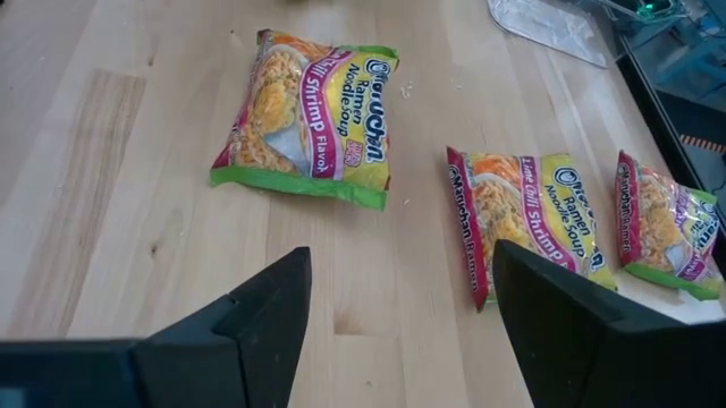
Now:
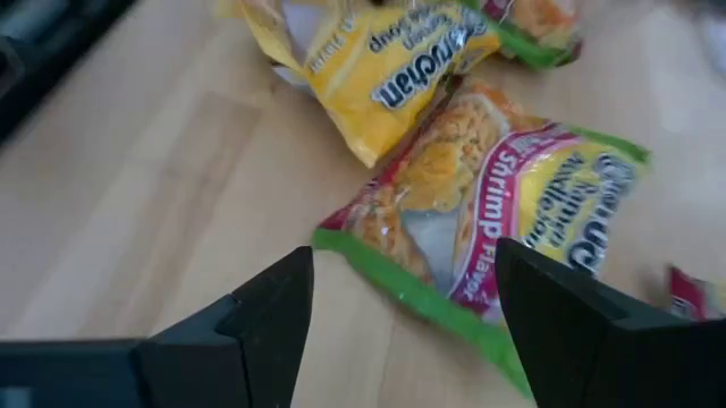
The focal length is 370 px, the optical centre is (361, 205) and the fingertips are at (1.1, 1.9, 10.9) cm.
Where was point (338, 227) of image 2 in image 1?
[226, 163]
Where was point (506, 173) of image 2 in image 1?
[315, 91]
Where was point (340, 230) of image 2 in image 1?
[228, 165]
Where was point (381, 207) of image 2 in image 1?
[248, 140]
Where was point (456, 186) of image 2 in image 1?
[288, 108]
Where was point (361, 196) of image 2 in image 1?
[232, 138]
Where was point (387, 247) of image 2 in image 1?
[262, 162]
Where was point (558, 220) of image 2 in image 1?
[354, 108]
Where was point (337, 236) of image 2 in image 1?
[227, 170]
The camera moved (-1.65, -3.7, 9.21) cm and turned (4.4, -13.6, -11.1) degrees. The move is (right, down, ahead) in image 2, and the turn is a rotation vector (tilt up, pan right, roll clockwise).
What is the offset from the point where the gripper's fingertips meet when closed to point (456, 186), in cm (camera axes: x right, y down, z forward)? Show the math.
Same point in image 1: (288, 108)
Lens distortion: small
Corrected for the turn = (288, 108) rotated by (-4.4, 13.6, 11.1) degrees = (393, 135)
Shift in x = 393 - 456 = -63 px
Pixels from centre = 393 - 361 = 32 px
Depth = (focal length * move right - pixels from centre * move ahead) / shift = (370 * (-1.65) - 32 * 9.21) / (-63) = (-610.5 - 294.72) / (-63) = -905.22 / (-63) = 14.4 cm
Right of the camera = (x - centre x) * depth / focal length = (456 - 361) * 14.4 / 370 = 3.7 cm
Down from the camera = (y - centre y) * depth / focal length = (186 - 205) * 14.4 / 370 = -0.7 cm
From the fingertips = (right, down, depth) - fingertips = (3.7, -0.7, 14.4) - (1.1, 1.9, 10.9) = (2.6, -2.6, 3.5) cm
Between the fingers? no
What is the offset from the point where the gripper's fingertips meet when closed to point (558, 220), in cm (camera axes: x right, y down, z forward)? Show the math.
Same point in image 1: (354, 108)
Lens distortion: small
Corrected for the turn = (354, 108) rotated by (-4.4, 13.6, 11.1) degrees = (459, 144)
Shift in x = 459 - 558 = -99 px
Pixels from centre = 459 - 361 = 98 px
Depth = (focal length * move right - pixels from centre * move ahead) / shift = (370 * (-1.65) - 98 * 9.21) / (-99) = (-610.5 - 902.58) / (-99) = -1513.08 / (-99) = 15.3 cm
Right of the camera = (x - centre x) * depth / focal length = (558 - 361) * 15.3 / 370 = 8.1 cm
Down from the camera = (y - centre y) * depth / focal length = (220 - 205) * 15.3 / 370 = 0.6 cm
From the fingertips = (right, down, depth) - fingertips = (8.1, 0.6, 15.3) - (1.1, 1.9, 10.9) = (7.0, -1.3, 4.4) cm
Between the fingers? no
